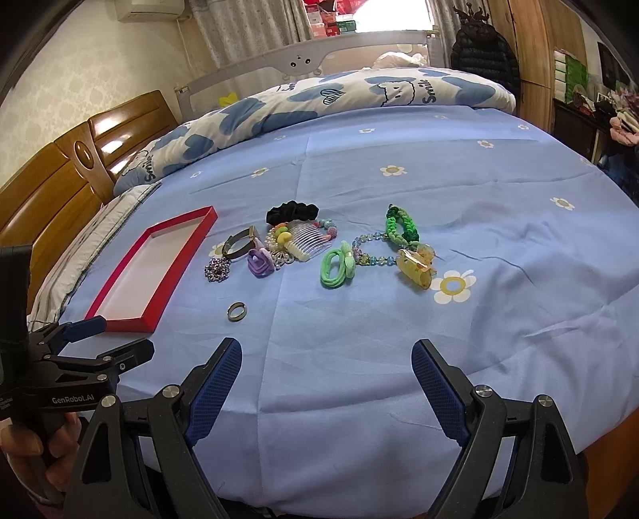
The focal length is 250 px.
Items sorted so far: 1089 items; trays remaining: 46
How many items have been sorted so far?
1089 items have been sorted so far.
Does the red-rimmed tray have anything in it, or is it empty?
The red-rimmed tray is empty.
Farther one, the black scrunchie at (x=292, y=212) or point (x=336, y=476)?
The black scrunchie at (x=292, y=212).
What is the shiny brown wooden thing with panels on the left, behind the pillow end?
It is the wooden headboard of the bed.
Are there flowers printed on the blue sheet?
Yes, the blue sheet has white flowers with yellow centres on it.
